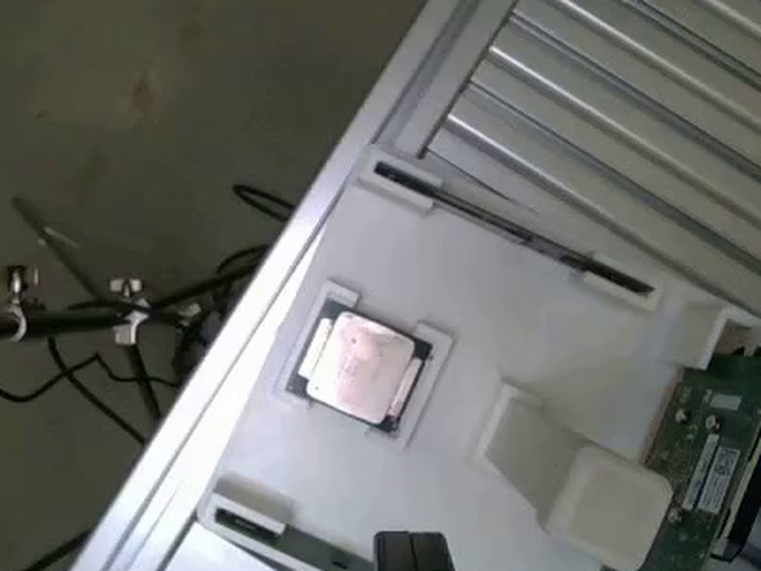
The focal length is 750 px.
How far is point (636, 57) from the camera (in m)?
0.364
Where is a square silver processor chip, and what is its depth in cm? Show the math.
Pixel: (359, 368)
Opposite edges: (310, 345), (410, 389)
Span in pixels = √((410 − 310)² + (389 − 345)²) = 109 px
True span ≈ 4.9 cm
Distance = focal length × true span ÷ span in pixels = 750 × 4.9 ÷ 109 = 33.7 cm
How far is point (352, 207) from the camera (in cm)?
35.0
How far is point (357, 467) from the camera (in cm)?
34.4
